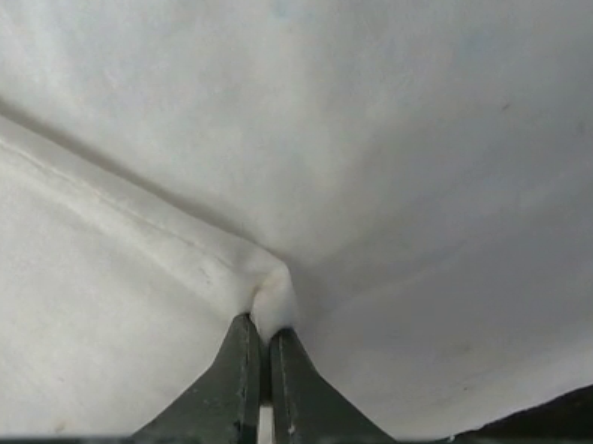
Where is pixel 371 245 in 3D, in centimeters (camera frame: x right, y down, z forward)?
(1.7, 0.6, 13.8)

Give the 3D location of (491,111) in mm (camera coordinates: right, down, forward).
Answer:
(39, -22, 121)

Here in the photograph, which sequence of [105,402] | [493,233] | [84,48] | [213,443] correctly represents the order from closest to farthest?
[213,443]
[84,48]
[493,233]
[105,402]

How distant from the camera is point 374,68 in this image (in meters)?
0.116

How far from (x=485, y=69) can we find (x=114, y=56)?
0.072m

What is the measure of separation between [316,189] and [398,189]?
0.018 metres

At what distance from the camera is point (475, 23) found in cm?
11.2

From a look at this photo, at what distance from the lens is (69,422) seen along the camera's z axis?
171mm

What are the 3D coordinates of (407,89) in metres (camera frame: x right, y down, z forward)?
(0.022, -0.026, 0.119)

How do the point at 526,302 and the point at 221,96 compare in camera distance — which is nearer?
the point at 221,96

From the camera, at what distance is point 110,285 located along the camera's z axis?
14.4 centimetres

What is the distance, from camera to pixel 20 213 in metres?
0.133

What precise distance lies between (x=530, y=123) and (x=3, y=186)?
0.374 ft

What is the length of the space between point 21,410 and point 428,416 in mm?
121

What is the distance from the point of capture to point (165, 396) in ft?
0.540

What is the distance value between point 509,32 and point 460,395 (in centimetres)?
10.1

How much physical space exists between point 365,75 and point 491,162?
0.112 feet

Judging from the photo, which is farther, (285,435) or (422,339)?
(422,339)

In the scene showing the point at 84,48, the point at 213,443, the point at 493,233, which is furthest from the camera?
the point at 493,233

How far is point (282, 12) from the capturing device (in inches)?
4.34

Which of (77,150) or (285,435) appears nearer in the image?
(285,435)

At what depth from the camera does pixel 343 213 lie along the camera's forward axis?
13.4cm

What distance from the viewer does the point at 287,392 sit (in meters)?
0.093
